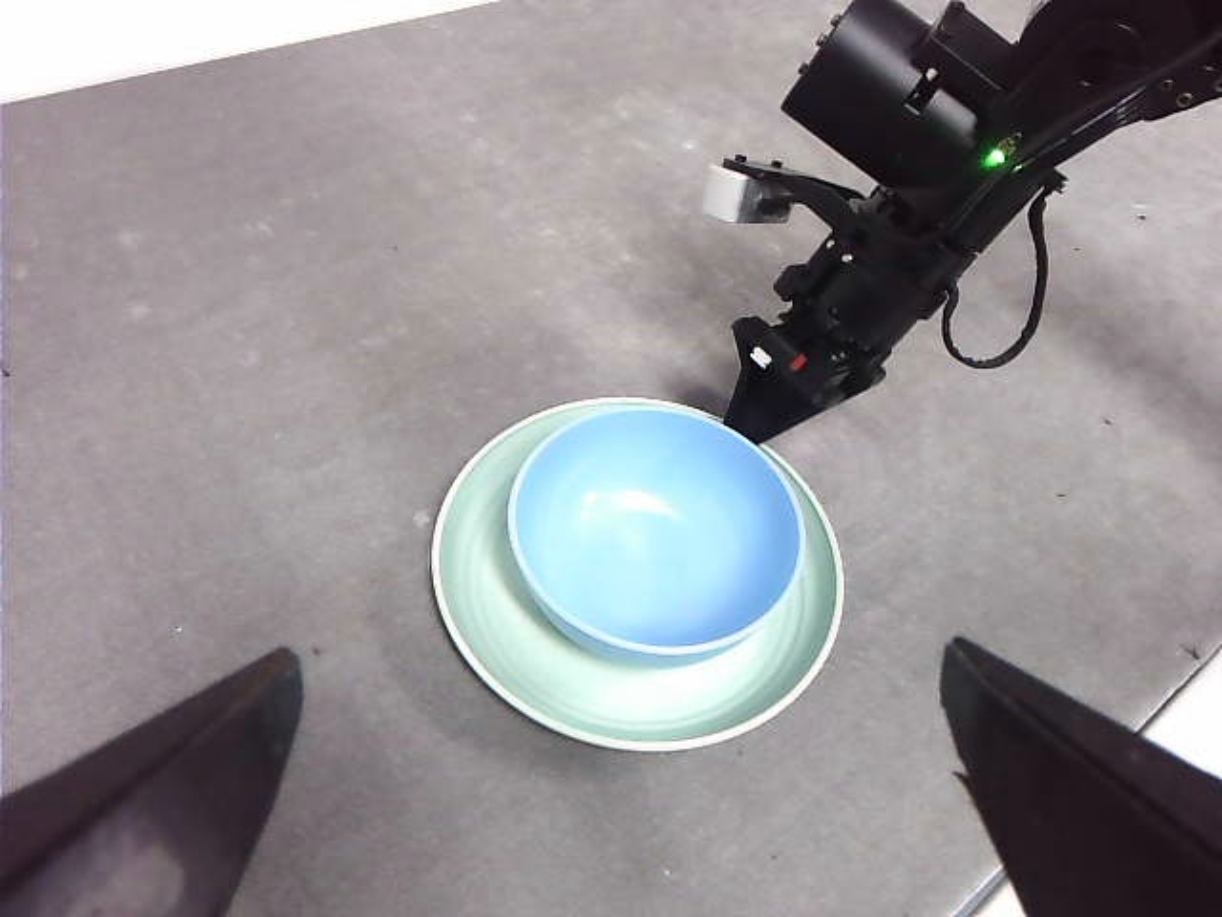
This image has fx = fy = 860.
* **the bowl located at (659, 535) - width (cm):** 13.9
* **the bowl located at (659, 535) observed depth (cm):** 44.9
